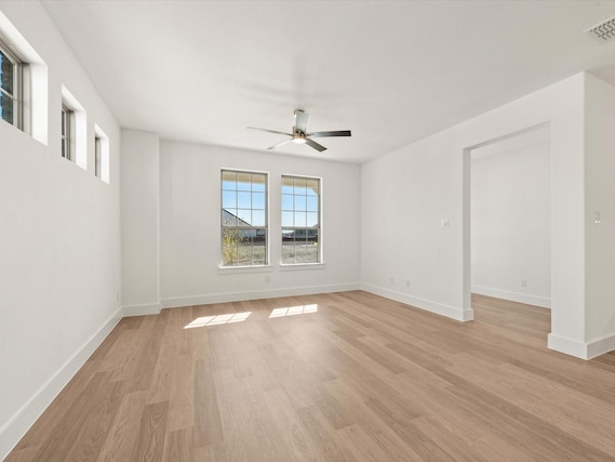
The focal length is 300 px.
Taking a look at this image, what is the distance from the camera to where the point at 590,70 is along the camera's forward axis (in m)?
2.82

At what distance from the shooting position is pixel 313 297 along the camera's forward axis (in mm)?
6027

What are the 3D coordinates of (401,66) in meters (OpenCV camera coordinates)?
(0.91, -1.58, 2.81)

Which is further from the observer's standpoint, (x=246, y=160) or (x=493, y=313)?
(x=246, y=160)

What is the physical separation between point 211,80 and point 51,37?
125cm

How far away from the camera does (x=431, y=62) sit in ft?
8.94

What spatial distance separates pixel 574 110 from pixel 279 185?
4.58 m

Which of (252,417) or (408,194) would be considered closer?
(252,417)

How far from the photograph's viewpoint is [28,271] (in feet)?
6.53

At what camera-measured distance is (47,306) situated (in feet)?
7.32

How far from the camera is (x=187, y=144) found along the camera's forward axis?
17.8 feet

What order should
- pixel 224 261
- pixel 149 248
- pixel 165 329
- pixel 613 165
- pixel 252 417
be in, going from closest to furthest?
pixel 252 417 → pixel 613 165 → pixel 165 329 → pixel 149 248 → pixel 224 261

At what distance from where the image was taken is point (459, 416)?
1977 millimetres

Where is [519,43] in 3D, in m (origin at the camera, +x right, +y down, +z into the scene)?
(1.79, -1.57, 2.42)

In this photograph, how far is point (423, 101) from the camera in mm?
3564

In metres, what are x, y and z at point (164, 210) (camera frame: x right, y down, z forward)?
(-2.48, -0.36, 5.29)

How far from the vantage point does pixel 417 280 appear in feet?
16.7

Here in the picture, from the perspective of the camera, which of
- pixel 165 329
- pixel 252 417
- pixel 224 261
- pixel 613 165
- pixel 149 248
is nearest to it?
pixel 252 417

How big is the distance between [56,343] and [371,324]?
3.36m

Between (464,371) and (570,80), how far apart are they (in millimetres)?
3125

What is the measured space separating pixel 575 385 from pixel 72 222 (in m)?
4.52

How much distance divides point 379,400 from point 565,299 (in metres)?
2.38

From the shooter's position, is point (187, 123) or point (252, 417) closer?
point (252, 417)
